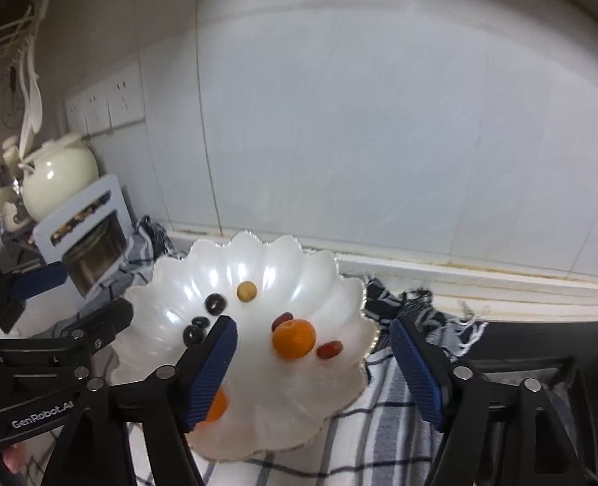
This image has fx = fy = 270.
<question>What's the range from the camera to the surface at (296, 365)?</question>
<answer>0.265m, roughly.</answer>
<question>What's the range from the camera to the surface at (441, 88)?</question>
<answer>0.214m, roughly.</answer>
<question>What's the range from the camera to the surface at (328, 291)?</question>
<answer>0.318m, roughly.</answer>
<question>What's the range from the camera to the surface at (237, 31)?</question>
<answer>0.228m, roughly.</answer>
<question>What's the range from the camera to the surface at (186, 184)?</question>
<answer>0.372m, roughly.</answer>
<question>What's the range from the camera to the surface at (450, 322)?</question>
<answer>0.286m, roughly.</answer>
